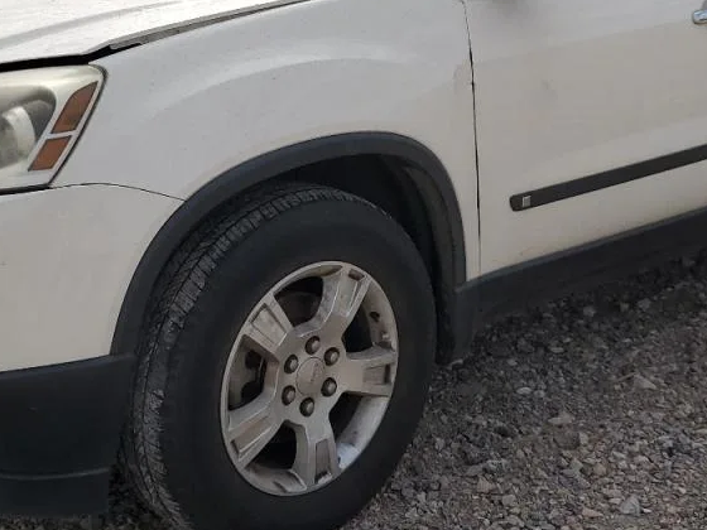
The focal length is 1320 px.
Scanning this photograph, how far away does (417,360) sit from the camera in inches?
124

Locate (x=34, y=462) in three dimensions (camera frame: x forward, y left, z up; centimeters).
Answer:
(266, 63, -39)

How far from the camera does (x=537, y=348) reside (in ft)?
13.9

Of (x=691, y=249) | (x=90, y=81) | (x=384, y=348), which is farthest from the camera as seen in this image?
(x=691, y=249)

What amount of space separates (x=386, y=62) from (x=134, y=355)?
875 millimetres

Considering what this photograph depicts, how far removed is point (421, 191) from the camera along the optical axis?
10.3ft

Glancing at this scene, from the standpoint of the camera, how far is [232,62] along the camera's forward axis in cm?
275

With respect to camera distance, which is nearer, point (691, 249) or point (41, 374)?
point (41, 374)

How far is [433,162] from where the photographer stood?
3.08 meters

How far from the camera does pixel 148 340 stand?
107 inches

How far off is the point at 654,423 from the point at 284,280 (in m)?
1.42

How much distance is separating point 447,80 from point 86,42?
0.87 metres

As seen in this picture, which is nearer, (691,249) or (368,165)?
(368,165)

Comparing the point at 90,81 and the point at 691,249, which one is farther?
the point at 691,249

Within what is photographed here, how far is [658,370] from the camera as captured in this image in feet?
13.4

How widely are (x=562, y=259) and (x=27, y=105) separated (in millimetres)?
1539

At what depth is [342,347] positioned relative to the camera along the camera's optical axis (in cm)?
299

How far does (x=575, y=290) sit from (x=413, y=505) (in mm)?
747

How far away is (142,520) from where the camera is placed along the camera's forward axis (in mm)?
3204

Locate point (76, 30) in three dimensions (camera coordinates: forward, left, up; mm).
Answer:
(2740, 579, 489)

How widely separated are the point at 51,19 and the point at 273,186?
23.8 inches

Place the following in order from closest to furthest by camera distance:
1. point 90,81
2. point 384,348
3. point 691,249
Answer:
point 90,81
point 384,348
point 691,249

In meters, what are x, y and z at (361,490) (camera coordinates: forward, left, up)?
(3.12, -0.02, -0.52)
